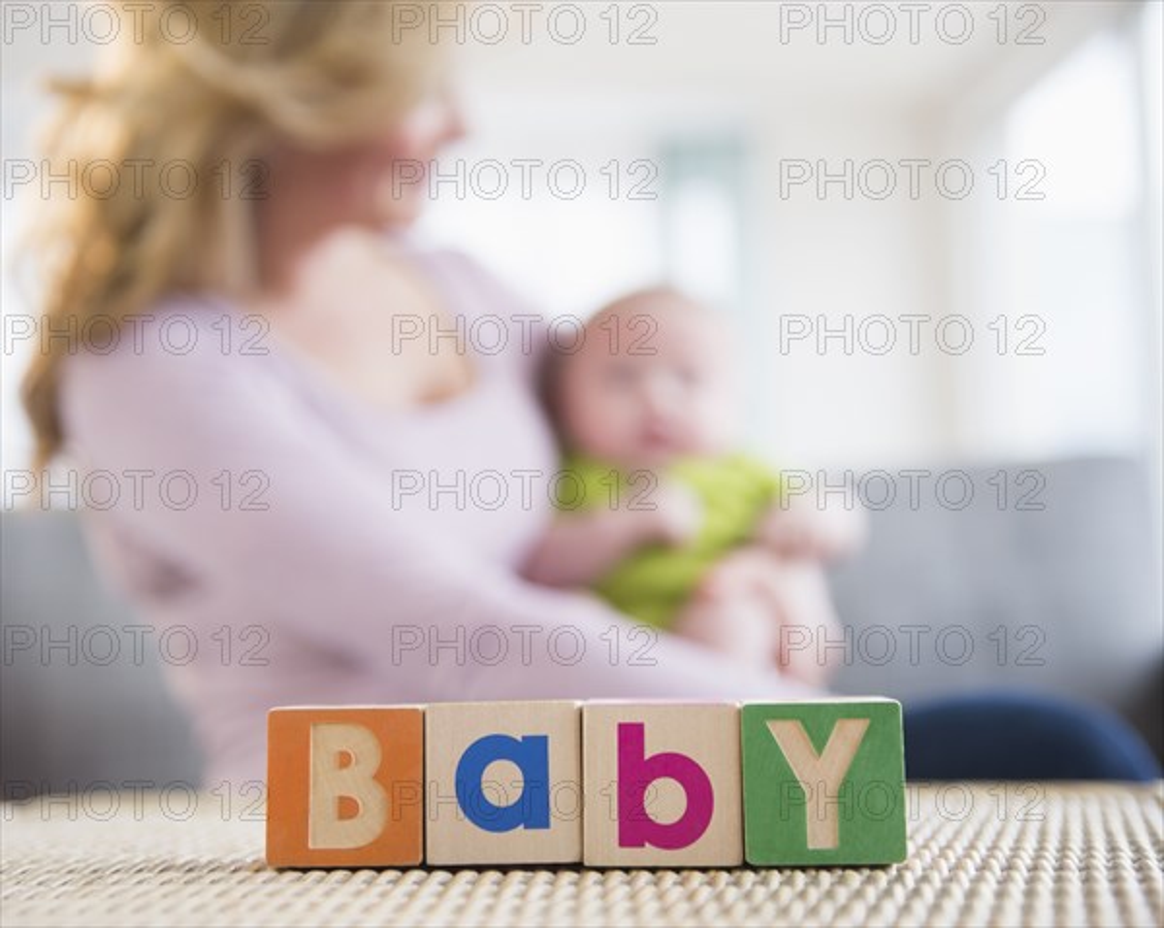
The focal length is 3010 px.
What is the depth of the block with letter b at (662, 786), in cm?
62.5
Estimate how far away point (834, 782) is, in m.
0.622
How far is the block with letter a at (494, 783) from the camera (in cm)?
62.7
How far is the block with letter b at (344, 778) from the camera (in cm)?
62.8
